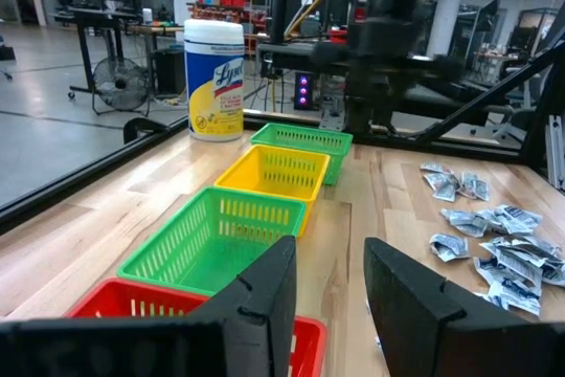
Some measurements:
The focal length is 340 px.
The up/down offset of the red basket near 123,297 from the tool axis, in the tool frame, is 4 in down.
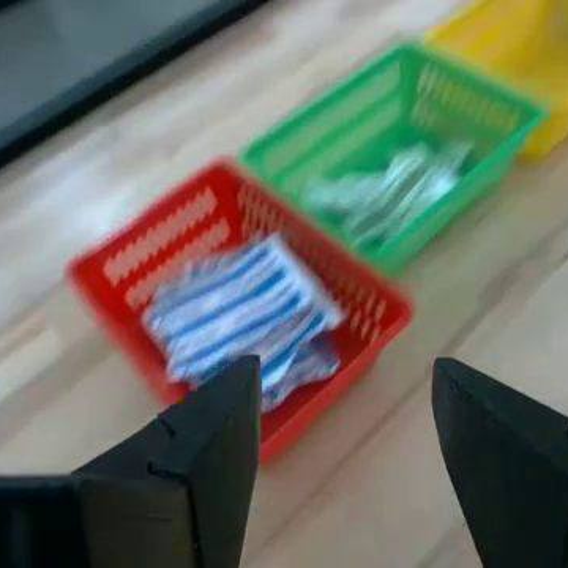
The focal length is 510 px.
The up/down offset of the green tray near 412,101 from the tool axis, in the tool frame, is 2 in up.
